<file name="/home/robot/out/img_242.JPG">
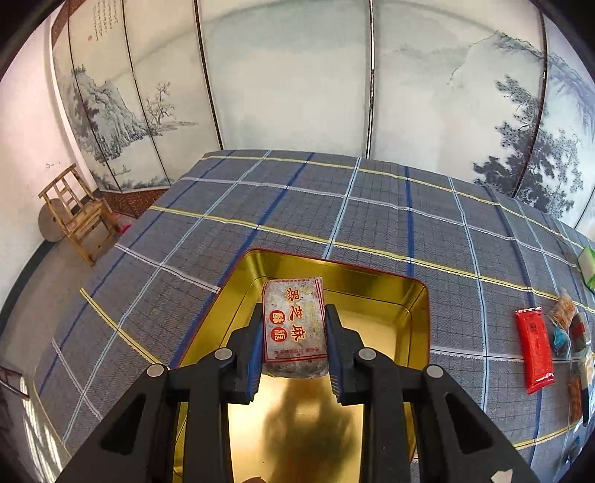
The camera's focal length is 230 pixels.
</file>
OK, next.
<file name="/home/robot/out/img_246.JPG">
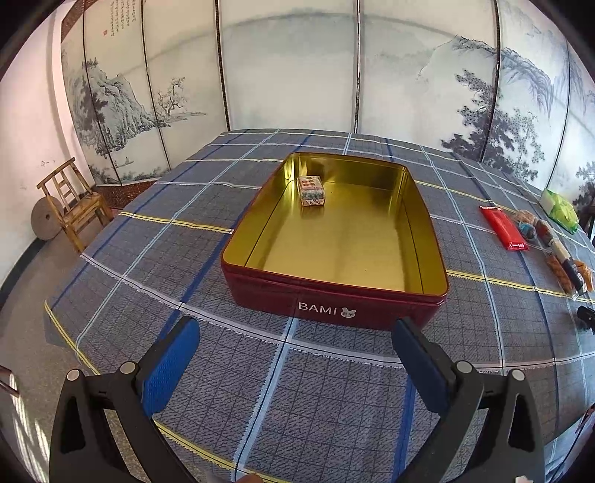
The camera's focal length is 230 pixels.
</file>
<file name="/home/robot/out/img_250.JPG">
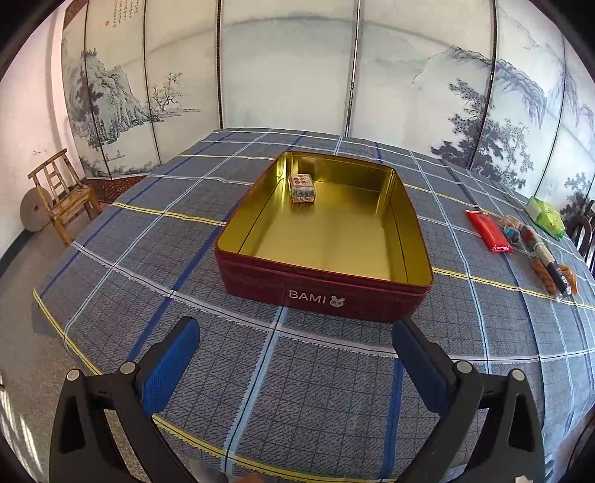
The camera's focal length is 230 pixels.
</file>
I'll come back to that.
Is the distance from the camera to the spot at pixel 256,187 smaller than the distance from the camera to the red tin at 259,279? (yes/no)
No.

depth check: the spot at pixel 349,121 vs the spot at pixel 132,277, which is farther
The spot at pixel 349,121.

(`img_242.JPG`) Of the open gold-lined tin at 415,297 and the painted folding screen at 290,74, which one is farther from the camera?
The painted folding screen.

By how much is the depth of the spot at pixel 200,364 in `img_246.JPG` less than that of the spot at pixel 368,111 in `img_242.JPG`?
34.5 cm.

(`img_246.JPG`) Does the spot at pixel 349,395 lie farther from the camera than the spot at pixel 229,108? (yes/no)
No.

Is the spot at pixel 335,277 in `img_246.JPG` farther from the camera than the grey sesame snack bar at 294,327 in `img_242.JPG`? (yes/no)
Yes.

